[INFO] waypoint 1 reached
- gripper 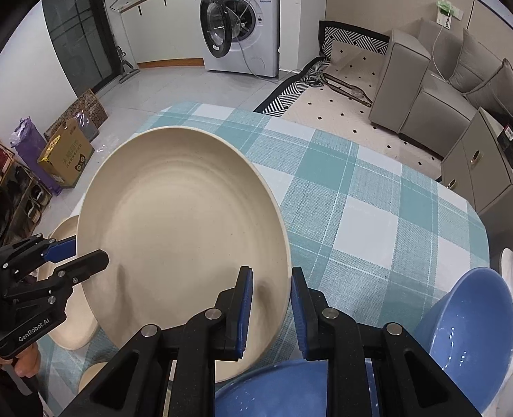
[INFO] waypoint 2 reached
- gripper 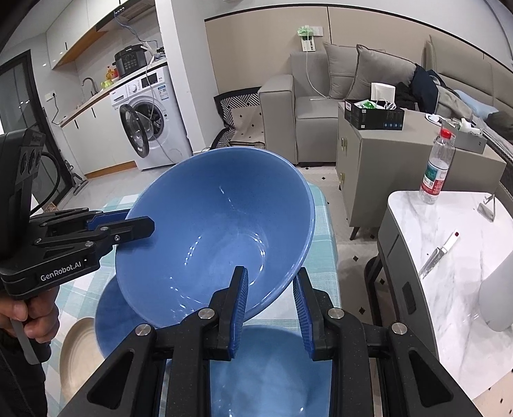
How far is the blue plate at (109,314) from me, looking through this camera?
8.9 in
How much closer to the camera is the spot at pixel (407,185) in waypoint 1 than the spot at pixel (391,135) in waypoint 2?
10.8 in
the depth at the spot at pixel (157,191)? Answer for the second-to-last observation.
6.4 in
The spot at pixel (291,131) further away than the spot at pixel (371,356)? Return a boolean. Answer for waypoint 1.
True
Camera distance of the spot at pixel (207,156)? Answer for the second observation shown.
8.1 in
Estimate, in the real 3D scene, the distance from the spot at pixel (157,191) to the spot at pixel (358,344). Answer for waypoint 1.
6.6 in
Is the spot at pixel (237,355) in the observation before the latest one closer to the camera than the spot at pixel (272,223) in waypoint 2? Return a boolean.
True
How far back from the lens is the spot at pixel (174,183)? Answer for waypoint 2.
8.2 in
